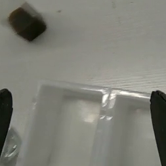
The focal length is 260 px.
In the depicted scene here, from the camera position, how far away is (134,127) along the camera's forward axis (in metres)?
0.406

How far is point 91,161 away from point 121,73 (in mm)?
159

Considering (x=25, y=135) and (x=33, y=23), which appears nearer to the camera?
(x=25, y=135)

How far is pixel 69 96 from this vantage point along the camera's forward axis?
461 millimetres

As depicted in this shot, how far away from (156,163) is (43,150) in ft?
0.572

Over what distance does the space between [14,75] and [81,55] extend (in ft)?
0.479

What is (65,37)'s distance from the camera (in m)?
0.491

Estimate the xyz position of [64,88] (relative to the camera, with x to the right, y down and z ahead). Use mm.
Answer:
(-27, 8, 390)

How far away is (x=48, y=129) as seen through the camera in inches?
16.72

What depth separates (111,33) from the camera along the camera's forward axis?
456mm

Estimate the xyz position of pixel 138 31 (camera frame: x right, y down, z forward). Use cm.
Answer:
(9.7, -9.0, 43.8)

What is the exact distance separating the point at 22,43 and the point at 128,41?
8.70 inches

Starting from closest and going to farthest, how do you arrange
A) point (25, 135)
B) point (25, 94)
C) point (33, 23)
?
point (25, 135)
point (33, 23)
point (25, 94)

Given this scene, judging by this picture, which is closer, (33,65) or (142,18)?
(142,18)

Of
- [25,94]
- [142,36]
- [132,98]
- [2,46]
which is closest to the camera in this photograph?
[132,98]

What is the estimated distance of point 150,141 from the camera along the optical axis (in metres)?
0.392

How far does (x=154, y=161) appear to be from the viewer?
15.12 inches

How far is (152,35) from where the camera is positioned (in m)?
0.427

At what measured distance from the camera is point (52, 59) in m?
0.492

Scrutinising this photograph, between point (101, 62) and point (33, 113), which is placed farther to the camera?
point (101, 62)

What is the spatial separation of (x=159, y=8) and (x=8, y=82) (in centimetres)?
32.1

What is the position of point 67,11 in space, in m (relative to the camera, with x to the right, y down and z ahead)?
(-0.031, -0.142, 0.503)

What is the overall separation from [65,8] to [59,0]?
26 mm
